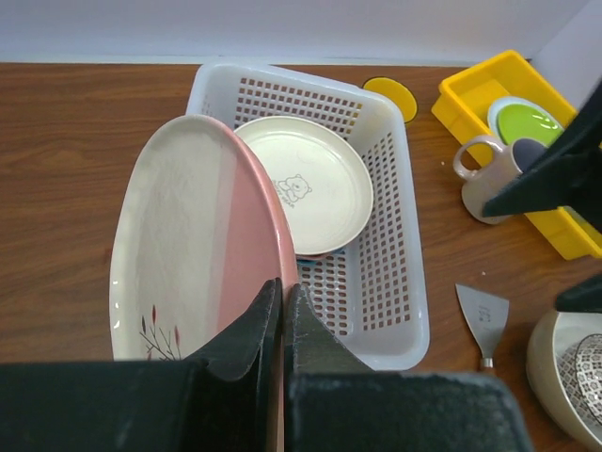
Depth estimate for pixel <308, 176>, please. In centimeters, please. 47.7 cm
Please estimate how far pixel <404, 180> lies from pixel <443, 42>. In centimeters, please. 45.1 cm
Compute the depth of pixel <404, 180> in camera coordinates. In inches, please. 17.1 in
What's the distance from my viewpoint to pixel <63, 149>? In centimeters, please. 44.9 cm
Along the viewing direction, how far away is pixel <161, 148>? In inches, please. 9.2 in
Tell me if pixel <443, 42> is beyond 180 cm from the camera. no
